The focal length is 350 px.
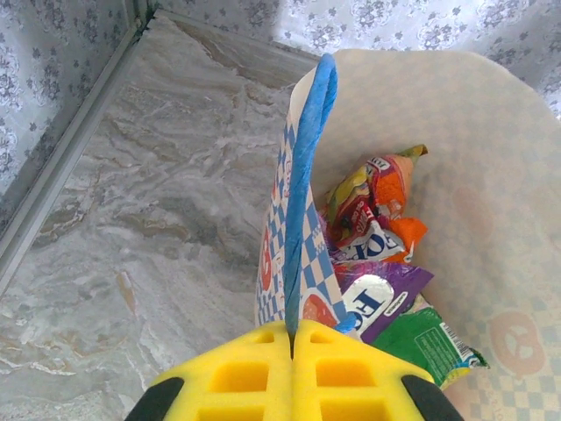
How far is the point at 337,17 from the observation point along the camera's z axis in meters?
0.55

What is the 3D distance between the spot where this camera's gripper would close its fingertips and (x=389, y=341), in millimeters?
232

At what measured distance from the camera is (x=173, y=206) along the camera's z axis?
1.422 feet

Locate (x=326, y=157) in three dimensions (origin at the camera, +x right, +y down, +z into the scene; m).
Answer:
(0.041, -0.053, 0.340)

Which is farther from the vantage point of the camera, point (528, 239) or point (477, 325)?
point (477, 325)

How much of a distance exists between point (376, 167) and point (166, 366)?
0.29m

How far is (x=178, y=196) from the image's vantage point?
441 millimetres

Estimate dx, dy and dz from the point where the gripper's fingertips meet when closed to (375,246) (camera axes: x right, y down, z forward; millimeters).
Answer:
(76, -5, 201)

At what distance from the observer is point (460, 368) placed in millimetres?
282

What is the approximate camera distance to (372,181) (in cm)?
32.1

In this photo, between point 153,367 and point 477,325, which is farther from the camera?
point 153,367

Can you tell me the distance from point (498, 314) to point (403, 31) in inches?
17.97

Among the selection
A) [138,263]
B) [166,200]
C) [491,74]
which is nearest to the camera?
[491,74]

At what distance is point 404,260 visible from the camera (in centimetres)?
29.3

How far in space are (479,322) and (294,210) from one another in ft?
1.06

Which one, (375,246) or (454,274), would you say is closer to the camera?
(375,246)

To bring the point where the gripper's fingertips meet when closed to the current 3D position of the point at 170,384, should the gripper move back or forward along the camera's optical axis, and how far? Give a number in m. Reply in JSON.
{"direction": "back", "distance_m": 0.032}

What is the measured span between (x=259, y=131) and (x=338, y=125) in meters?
0.23

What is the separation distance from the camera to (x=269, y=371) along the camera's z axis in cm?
6.6

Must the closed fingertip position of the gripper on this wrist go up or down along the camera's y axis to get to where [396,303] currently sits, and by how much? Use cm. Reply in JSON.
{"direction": "down", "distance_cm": 3.4}

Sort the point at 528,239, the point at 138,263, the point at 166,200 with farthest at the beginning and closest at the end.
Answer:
the point at 166,200 > the point at 138,263 > the point at 528,239

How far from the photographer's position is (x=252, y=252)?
434mm

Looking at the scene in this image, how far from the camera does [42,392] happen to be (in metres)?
0.33

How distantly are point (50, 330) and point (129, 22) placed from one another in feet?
1.67

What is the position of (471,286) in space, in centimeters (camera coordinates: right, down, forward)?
(17.8, 7.2, 32.6)

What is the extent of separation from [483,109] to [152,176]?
373 mm

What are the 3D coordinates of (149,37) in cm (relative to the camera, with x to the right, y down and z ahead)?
(-21.5, -27.6, 54.1)
